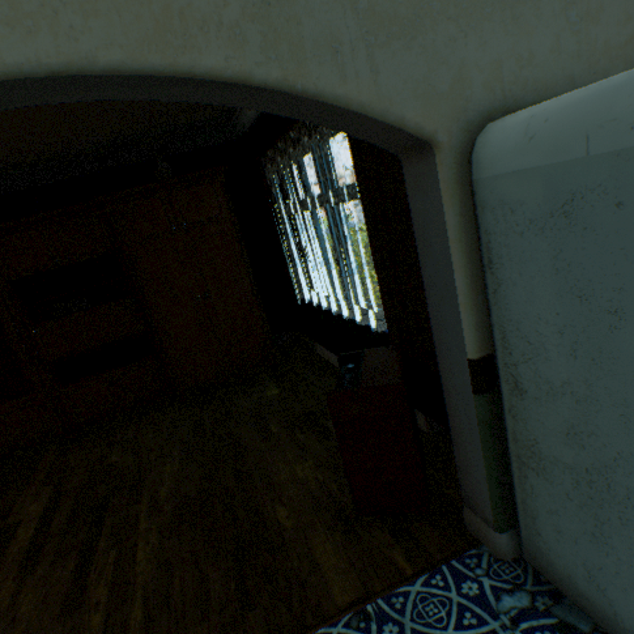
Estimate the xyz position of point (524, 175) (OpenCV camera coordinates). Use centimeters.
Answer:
(67, -46, 142)

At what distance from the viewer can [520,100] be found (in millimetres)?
1708

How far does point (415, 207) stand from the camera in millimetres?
1883

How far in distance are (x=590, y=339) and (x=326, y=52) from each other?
127 centimetres

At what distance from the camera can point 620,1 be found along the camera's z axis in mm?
1787

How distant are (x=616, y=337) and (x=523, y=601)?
4.55ft

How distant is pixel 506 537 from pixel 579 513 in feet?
1.85

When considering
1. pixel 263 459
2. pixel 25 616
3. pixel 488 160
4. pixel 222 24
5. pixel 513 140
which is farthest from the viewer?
pixel 263 459

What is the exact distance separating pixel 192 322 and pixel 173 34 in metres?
4.11

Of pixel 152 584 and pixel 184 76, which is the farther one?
pixel 152 584

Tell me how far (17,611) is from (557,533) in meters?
3.18

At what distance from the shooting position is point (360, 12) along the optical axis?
1.44 meters

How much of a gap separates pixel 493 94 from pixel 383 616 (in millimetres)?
2340

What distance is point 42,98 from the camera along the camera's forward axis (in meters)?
1.34

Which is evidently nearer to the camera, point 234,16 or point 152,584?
point 234,16

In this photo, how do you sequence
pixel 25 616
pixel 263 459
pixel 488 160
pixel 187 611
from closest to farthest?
pixel 488 160
pixel 187 611
pixel 25 616
pixel 263 459

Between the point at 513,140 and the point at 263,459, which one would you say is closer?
the point at 513,140

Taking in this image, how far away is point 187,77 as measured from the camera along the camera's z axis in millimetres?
1317

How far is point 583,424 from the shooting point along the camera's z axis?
4.95 feet

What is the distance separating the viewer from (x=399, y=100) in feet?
5.05

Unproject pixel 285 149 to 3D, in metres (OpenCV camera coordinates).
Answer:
(-0.34, -1.72, 4.36)

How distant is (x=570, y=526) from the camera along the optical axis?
1.73 meters

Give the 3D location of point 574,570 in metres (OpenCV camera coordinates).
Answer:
(1.09, 1.08, 1.80)
